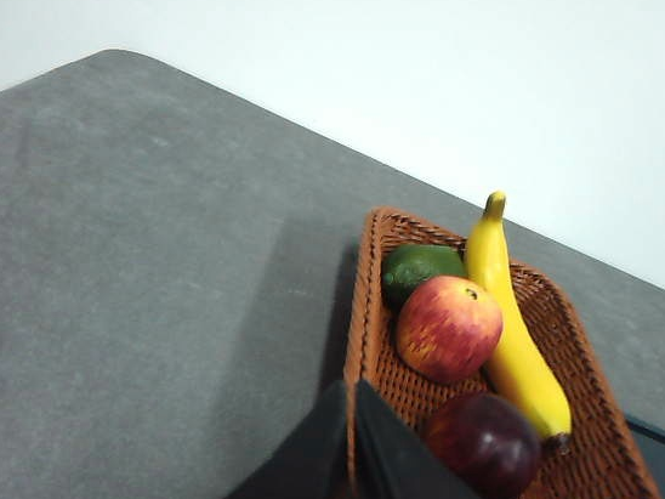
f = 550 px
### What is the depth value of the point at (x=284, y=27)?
67.6cm.

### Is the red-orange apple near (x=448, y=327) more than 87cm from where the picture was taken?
No.

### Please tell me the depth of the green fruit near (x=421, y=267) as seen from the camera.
42.1cm.

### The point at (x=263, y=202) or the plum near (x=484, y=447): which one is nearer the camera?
The plum near (x=484, y=447).

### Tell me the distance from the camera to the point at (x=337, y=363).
38.3cm.

